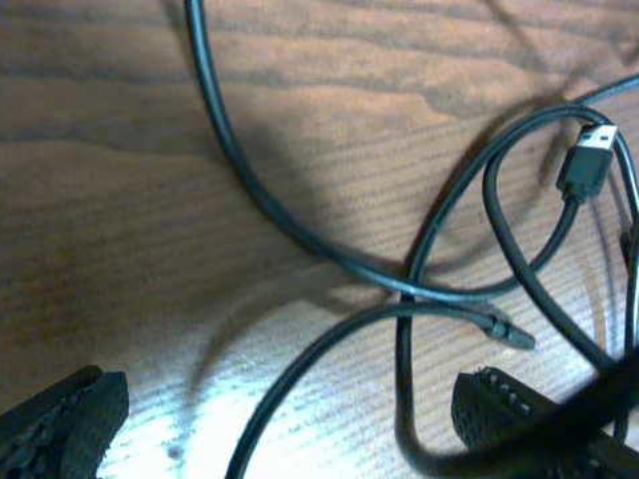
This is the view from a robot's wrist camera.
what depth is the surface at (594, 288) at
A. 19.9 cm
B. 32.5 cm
A
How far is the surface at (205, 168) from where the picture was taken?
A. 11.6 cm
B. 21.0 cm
A
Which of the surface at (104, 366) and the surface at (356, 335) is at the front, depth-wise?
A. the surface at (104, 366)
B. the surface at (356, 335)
A
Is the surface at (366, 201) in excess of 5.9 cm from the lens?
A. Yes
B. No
A
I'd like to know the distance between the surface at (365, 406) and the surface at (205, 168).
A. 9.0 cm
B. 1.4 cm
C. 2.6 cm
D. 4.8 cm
A
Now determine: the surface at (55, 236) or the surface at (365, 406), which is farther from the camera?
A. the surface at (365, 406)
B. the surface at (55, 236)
A
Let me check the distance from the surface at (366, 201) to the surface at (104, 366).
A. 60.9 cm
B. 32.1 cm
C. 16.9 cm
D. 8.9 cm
D
